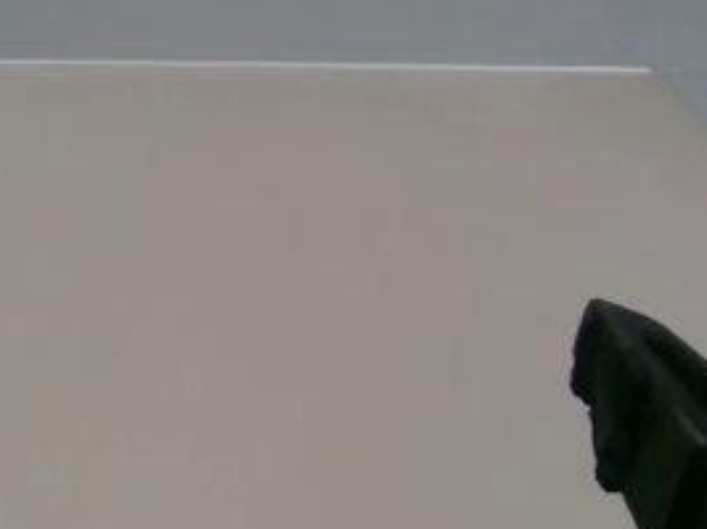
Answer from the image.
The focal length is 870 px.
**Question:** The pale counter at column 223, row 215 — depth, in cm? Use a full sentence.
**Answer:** The pale counter at column 223, row 215 has a depth from the camera of 54.3 centimetres.

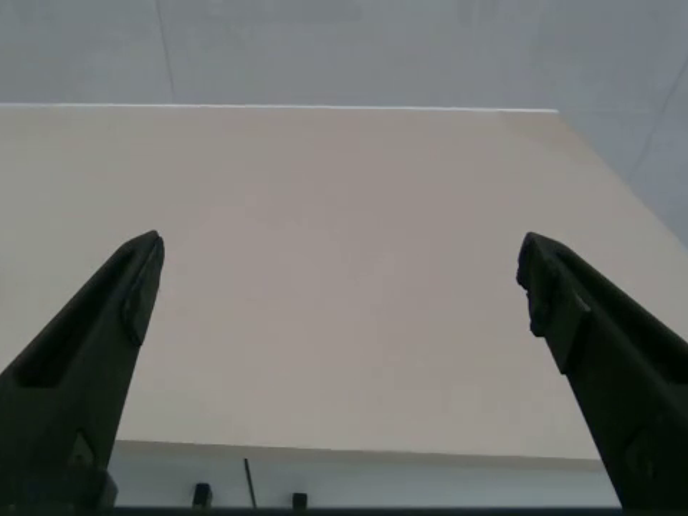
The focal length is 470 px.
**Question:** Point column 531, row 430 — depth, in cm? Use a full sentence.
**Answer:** Point column 531, row 430 has a depth from the camera of 34.3 centimetres.

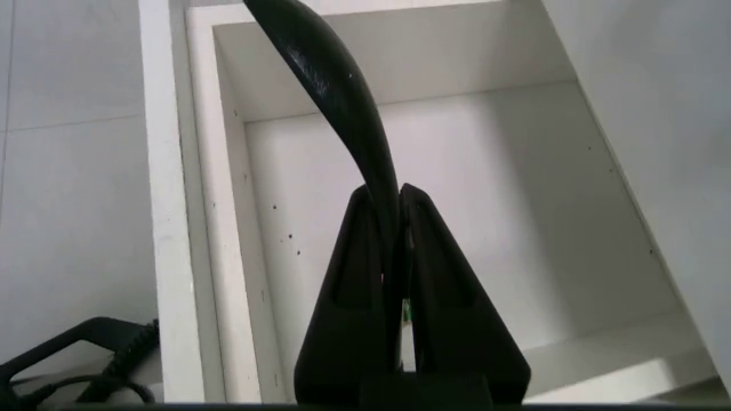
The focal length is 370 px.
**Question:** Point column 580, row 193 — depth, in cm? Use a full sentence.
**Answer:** Point column 580, row 193 has a depth from the camera of 35.7 centimetres.

